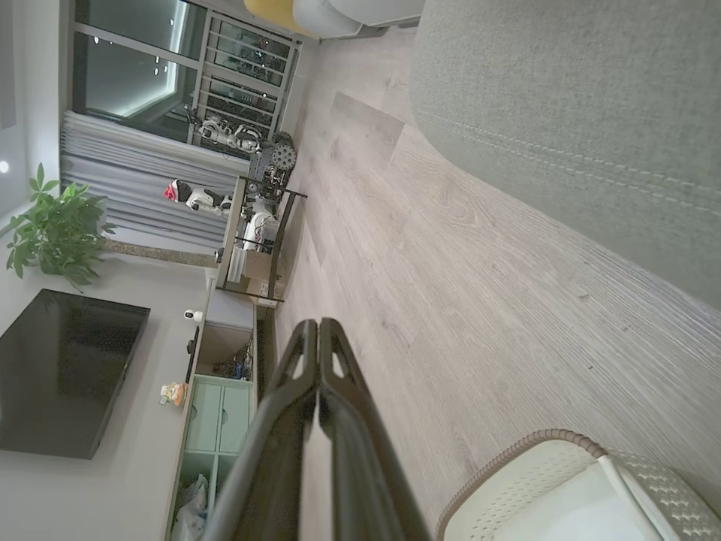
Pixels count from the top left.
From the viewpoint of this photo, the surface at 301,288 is 210.7 centimeters away.
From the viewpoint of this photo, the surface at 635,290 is 51.0 centimeters away.
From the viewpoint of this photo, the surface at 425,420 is 85.6 centimeters away.
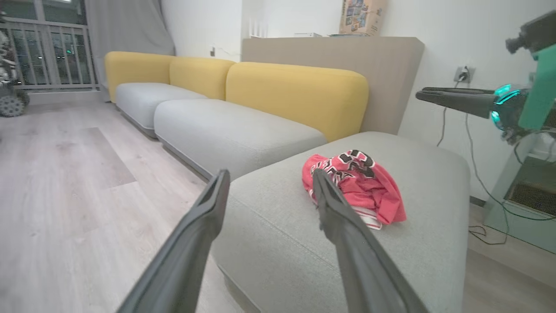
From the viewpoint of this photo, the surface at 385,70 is 124.7 centimeters away.
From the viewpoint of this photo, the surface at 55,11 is 249.4 centimeters away.
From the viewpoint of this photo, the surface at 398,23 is 136.1 centimeters away.
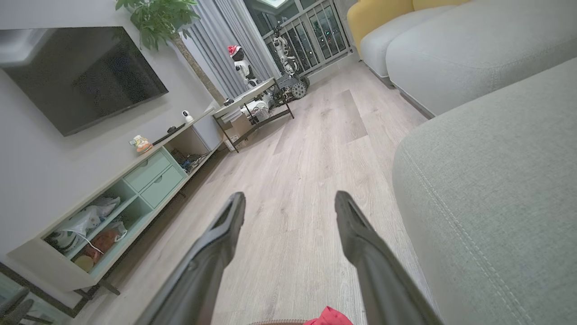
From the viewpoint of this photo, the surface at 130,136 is 198.4 centimeters away.
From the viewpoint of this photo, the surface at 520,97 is 35.6 centimeters away.
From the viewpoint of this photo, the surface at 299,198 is 112.5 centimeters away.
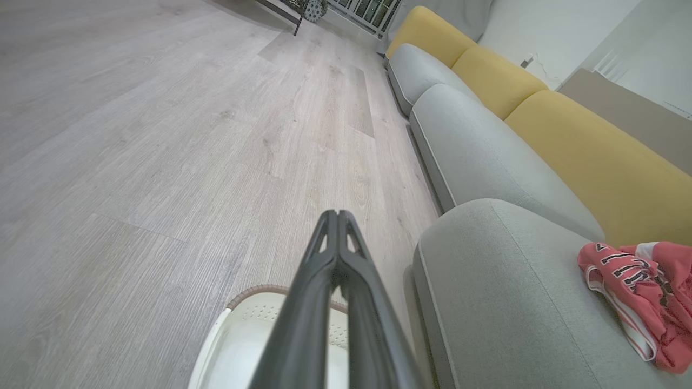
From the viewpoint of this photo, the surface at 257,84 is 120.7 centimeters away.
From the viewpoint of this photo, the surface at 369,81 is 216.6 centimeters away.
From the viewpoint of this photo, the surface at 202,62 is 111.0 centimeters away.
